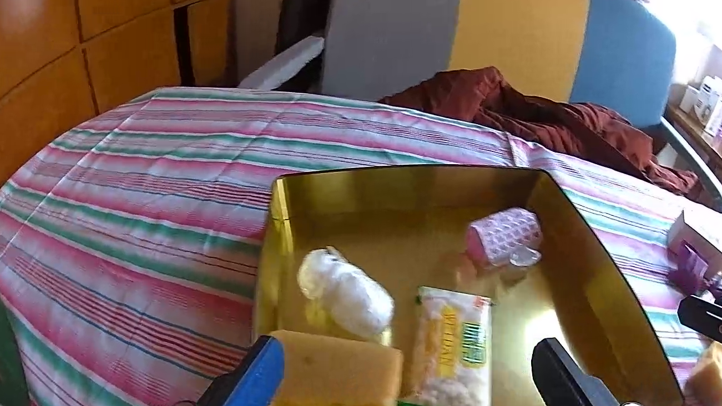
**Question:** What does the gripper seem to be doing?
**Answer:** It seems to be picking up items from the gold box or placing them in it.

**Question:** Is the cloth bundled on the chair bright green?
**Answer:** No, it's reddish brown.

**Question:** teleop here, will the white wad at (348, 294) fit between the pads at 6.7 centimetres open? Return a boolean.
**Answer:** True

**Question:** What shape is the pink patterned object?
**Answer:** It is roughly a cylinder.

